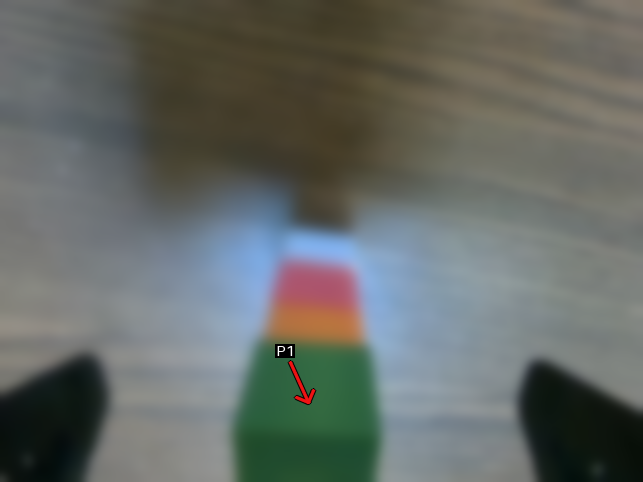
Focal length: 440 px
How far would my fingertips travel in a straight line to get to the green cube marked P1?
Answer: 1.0 cm
